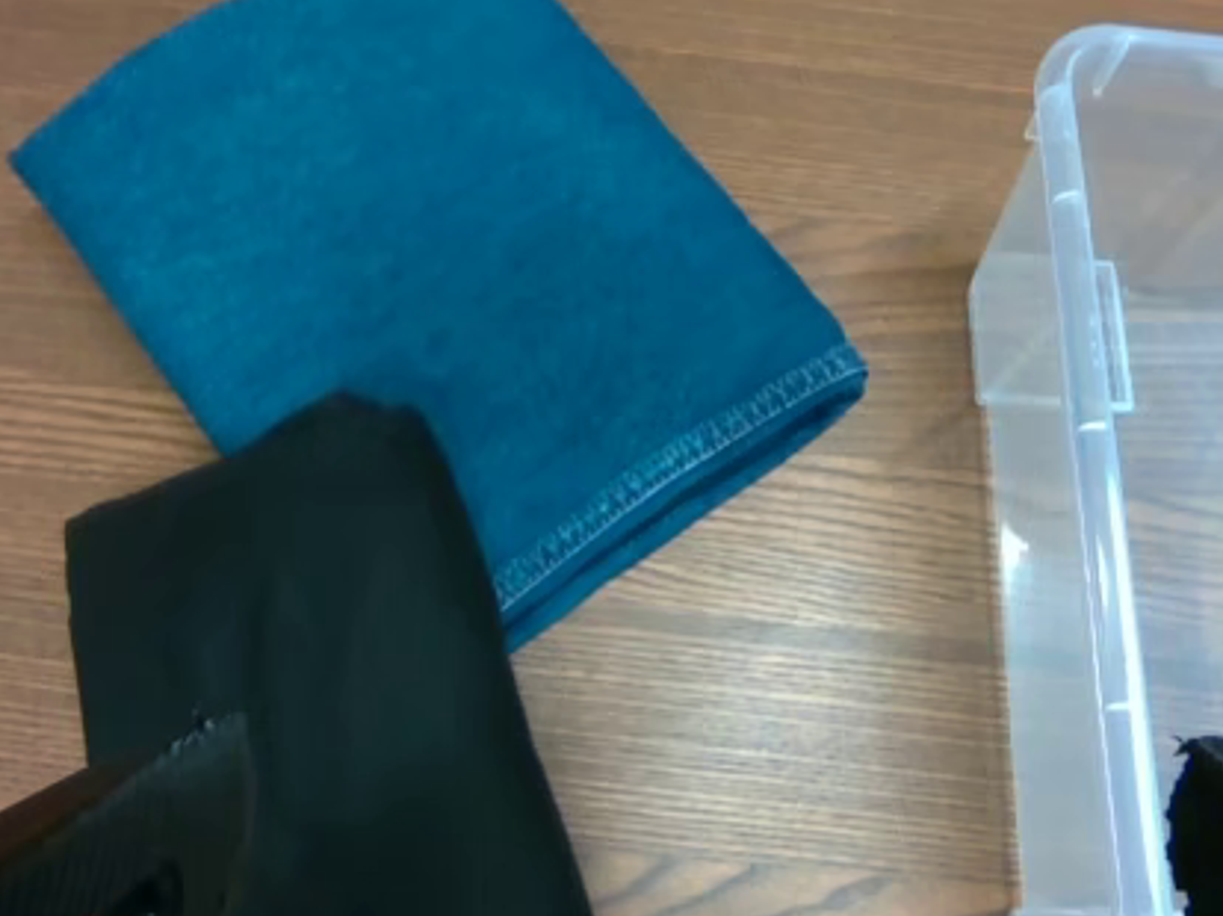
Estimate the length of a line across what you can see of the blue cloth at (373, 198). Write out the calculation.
Actual span ≈ 28.3 cm
Opposite edges: (215, 7), (661, 546)
Span in the image = √((661 − 215)² + (546 − 7)²) = 700 px
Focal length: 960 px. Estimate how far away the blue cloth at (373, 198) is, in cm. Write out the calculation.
Distance from the camera = focal length × actual span ÷ span in the image = 960 × 28.3 ÷ 700 = 38.8 cm
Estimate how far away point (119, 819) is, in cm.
7.5
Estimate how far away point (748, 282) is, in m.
0.38
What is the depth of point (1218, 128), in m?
0.37
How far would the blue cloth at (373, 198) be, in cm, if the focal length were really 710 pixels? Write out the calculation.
Distance from the camera = focal length × actual span ÷ span in the image = 710 × 28.3 ÷ 700 = 28.7 cm
